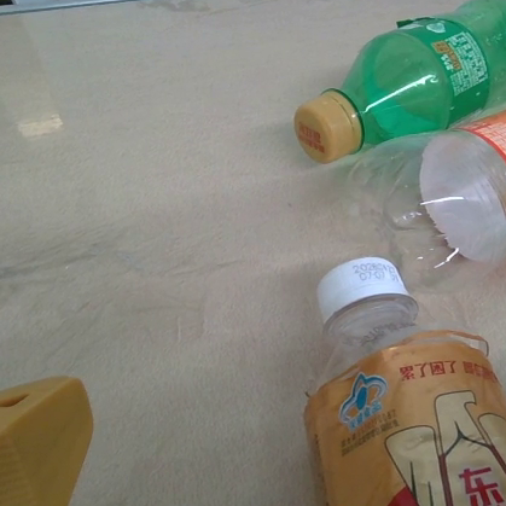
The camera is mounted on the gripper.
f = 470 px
Name the horizontal side of the gripper, as seen in the picture, where the white cap at (x=364, y=285) is.
Answer:
right
For the tan cap at (x=329, y=127) to reach the location of the white cap at (x=364, y=285), what distances along the camera's left/right, up/down and forward/back are needed? In mm, please.
Answer:
right 9, then down 62, then back 59
